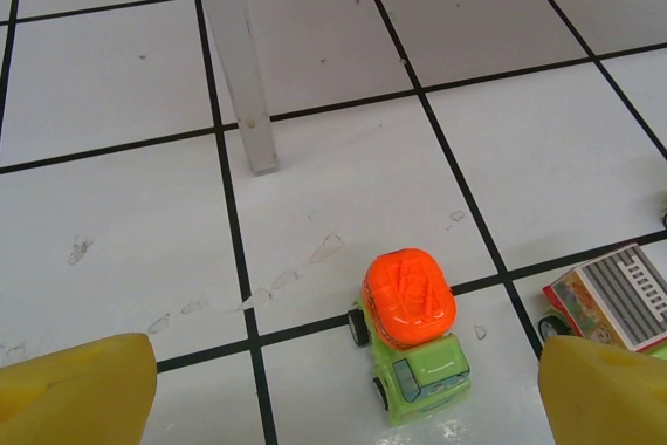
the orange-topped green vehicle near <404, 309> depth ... 141 millimeters
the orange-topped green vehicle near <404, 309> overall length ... 55 millimeters
